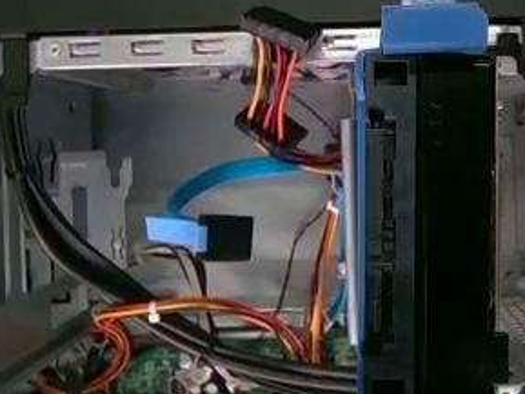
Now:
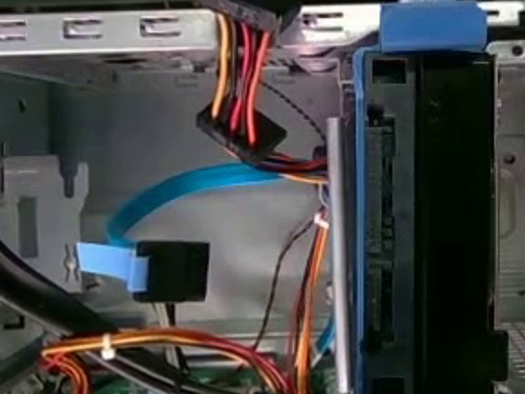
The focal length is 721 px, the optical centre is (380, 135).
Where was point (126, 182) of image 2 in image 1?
[158, 175]
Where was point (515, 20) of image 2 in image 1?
[493, 41]
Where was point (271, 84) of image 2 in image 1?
[290, 89]
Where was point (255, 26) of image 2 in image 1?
[286, 47]
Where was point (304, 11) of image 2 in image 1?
[324, 34]
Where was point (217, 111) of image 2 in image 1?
[252, 114]
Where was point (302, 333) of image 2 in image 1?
[316, 303]
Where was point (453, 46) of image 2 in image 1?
moved
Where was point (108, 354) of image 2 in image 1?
[153, 319]
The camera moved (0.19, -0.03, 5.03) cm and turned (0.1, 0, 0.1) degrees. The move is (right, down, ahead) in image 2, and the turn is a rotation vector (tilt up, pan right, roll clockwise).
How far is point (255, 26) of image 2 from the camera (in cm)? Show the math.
Same point in image 1: (286, 47)
Lens distortion: small
With the camera's turn undone = (286, 47) rotated by (-0.1, 0, -0.1) degrees = (286, 48)
Parallax in x = 286 - 255 = 31 px
Pixels from centre = 286 - 380 = -94 px
Depth = (focal length * move right - pixels from centre * move ahead) / parallax = (721 * 0.19 - (-94) * 5.03) / 31 = (136.99 - (-472.82)) / 31 = 609.81 / 31 = 19.7 cm
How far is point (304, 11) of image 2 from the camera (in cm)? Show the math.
Same point in image 1: (324, 34)
Lens distortion: small
With the camera's turn undone = (324, 34) rotated by (-0.1, 0, -0.1) degrees = (324, 35)
Parallax in y = 35 - 11 = 24 px
Pixels from centre = 35 - 135 = -100 px
Depth = (focal length * move down - pixels from centre * move ahead) / parallax = (721 * (-0.03) - (-100) * 5.03) / 24 = (-21.63 - (-503)) / 24 = 481.37 / 24 = 20.1 cm
